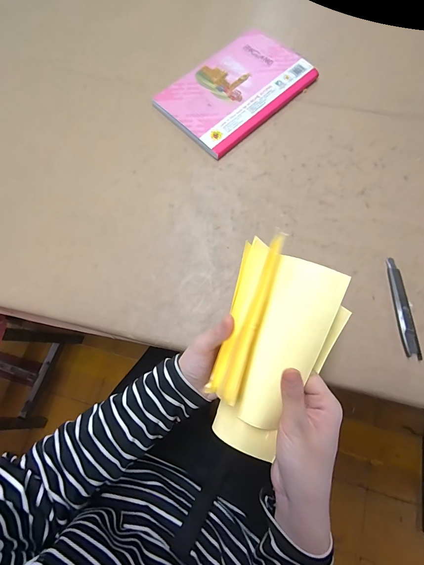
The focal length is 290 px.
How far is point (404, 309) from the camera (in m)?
0.400
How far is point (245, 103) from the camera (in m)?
0.512
